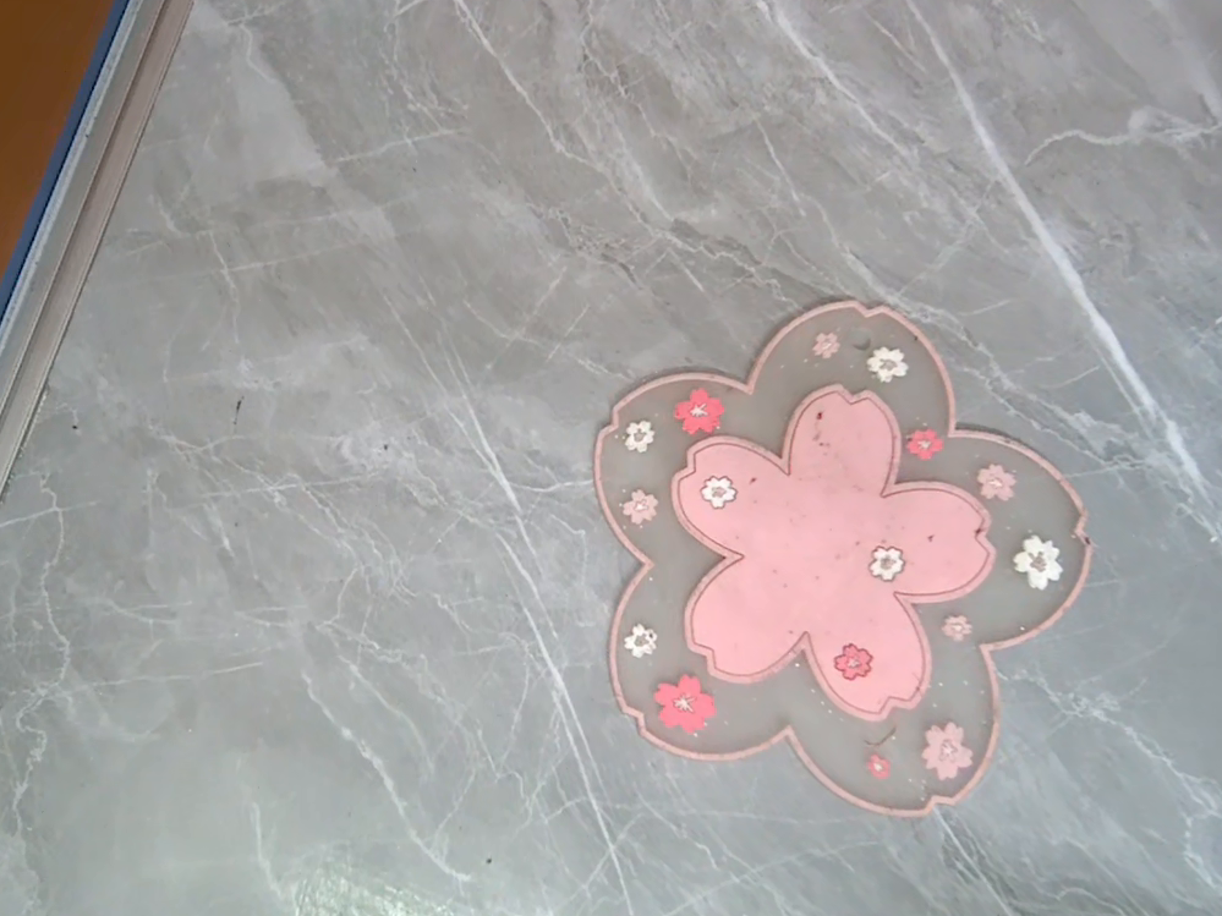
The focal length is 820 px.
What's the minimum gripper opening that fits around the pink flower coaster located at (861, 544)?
14.2 cm

